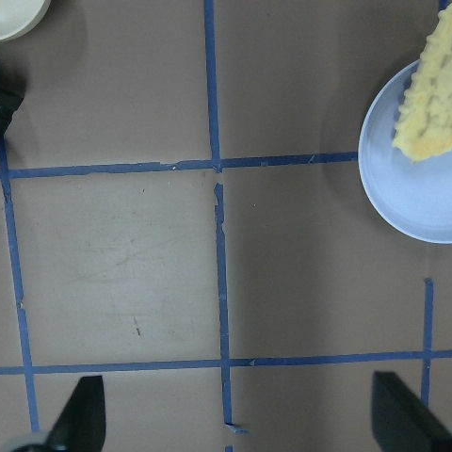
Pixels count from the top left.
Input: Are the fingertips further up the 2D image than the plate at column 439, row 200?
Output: No.
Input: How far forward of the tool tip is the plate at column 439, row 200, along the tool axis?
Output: 33.5 cm along the approach axis.
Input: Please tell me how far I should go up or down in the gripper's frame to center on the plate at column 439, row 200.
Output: A correction of 5.1 cm up.
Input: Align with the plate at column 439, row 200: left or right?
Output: I'm going with right.
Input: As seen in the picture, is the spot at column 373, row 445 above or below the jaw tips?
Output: The spot at column 373, row 445 appears below the jaw tips in the picture.
